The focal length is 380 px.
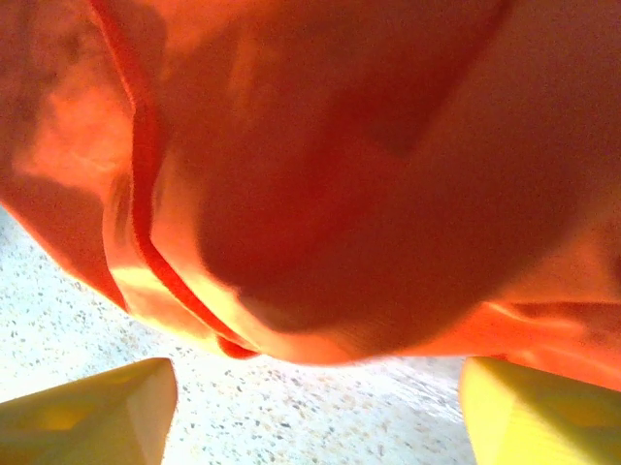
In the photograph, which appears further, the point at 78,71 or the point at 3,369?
the point at 3,369

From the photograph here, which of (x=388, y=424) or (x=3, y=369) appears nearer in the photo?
(x=388, y=424)

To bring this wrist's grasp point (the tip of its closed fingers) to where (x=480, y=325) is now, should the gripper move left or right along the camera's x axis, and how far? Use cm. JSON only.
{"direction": "right", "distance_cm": 6.2}

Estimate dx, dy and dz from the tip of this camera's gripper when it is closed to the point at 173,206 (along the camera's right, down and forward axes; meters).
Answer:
(-0.044, -0.044, 0.023)

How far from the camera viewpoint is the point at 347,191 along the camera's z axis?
108mm

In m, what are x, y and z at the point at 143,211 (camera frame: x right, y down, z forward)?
(-0.063, -0.009, 0.140)

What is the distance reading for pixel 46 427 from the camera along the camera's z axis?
0.230 feet

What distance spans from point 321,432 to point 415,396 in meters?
0.058

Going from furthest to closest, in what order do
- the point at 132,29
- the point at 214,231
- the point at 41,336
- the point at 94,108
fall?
the point at 41,336 → the point at 94,108 → the point at 132,29 → the point at 214,231

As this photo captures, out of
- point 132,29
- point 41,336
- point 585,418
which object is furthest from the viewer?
point 41,336

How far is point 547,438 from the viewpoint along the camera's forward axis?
0.198 ft

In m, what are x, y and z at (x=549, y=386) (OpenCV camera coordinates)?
(0.046, 0.029, 0.073)

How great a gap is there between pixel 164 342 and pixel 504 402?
211 millimetres

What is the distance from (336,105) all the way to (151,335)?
7.74 inches

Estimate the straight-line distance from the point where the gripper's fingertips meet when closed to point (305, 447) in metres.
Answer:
0.148

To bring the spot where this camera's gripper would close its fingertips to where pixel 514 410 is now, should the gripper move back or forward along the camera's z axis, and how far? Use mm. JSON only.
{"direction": "back", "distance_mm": 24}

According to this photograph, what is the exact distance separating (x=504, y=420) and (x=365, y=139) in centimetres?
7.7

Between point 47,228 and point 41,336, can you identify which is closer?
point 47,228

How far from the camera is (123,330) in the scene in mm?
246

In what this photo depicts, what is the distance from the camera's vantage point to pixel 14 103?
25.1cm

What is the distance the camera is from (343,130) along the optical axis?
11.0 cm

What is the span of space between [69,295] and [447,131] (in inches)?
10.42

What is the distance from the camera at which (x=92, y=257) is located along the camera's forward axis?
0.759ft

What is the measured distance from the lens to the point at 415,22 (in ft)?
0.352

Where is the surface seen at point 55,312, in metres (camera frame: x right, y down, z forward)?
(-0.180, 0.054, 0.264)

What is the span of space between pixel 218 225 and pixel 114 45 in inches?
6.17

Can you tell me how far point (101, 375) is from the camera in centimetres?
8.1
